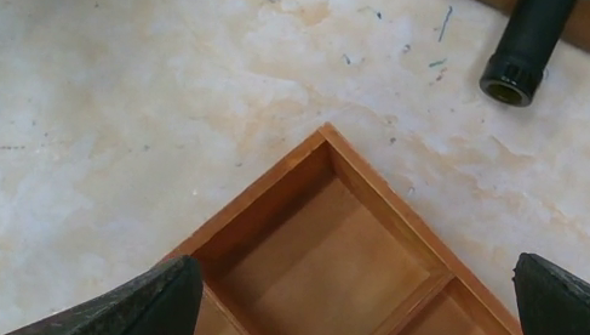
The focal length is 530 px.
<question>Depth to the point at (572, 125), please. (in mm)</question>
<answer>Estimated at 281 mm.</answer>
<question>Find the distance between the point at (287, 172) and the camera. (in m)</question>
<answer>The depth is 0.237 m.</answer>
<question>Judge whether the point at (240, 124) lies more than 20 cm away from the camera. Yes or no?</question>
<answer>Yes.</answer>
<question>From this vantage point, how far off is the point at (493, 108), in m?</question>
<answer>Approximately 0.287 m.</answer>
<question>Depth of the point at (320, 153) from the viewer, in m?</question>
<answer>It's roughly 0.249 m from the lens.</answer>
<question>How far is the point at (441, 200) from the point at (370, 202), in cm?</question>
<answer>My estimate is 4.4 cm.</answer>
